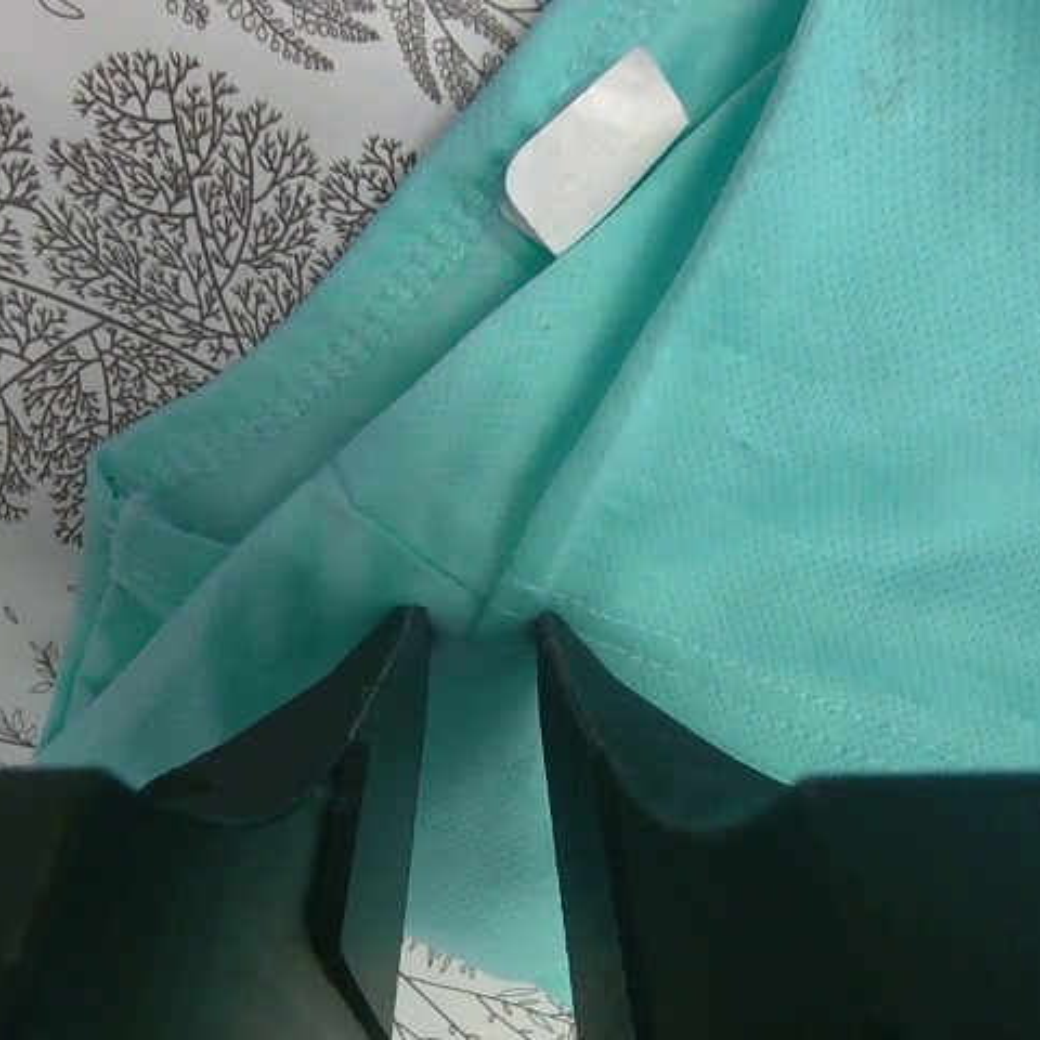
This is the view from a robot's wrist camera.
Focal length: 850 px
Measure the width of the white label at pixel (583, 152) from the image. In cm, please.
1.6 cm
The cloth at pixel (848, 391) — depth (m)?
0.141 m
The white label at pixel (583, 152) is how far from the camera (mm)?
123 mm
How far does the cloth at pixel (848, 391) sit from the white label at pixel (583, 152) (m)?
0.059 m
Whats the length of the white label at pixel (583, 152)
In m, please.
0.029 m
